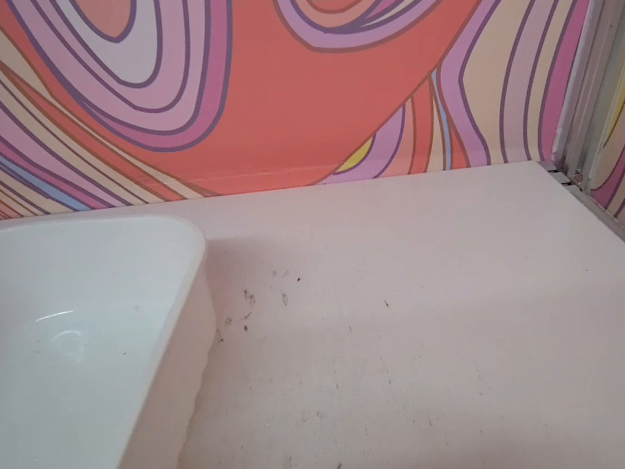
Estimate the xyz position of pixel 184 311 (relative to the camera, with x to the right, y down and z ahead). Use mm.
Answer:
(-58, 35, 197)

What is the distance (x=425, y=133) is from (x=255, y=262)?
0.237 metres

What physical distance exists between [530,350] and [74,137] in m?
0.453

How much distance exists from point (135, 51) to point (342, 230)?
0.243 metres

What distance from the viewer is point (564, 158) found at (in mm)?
429

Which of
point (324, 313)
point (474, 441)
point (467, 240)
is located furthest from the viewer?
point (467, 240)

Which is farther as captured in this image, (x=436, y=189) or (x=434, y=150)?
(x=434, y=150)

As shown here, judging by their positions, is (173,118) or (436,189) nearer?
(436,189)

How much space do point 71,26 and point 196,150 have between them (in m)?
0.132

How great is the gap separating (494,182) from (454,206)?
6.2 centimetres

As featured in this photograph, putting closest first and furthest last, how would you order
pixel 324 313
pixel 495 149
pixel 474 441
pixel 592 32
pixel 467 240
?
pixel 474 441
pixel 324 313
pixel 467 240
pixel 592 32
pixel 495 149

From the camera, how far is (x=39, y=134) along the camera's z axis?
446mm

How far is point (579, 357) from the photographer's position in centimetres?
21.1

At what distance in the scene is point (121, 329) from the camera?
0.929 feet

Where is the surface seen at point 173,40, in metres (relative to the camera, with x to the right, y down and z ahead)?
(-0.120, -0.162, 0.403)

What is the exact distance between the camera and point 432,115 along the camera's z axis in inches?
16.85

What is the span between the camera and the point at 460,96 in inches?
16.44

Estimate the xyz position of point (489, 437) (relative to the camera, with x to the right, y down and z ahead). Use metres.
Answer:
(0.090, 0.098, 0.183)

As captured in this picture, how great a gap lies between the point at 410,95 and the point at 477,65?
2.90 inches

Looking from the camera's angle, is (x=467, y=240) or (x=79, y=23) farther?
(x=79, y=23)

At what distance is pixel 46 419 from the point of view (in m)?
0.234

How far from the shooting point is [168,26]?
0.398m

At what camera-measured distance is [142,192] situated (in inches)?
18.56
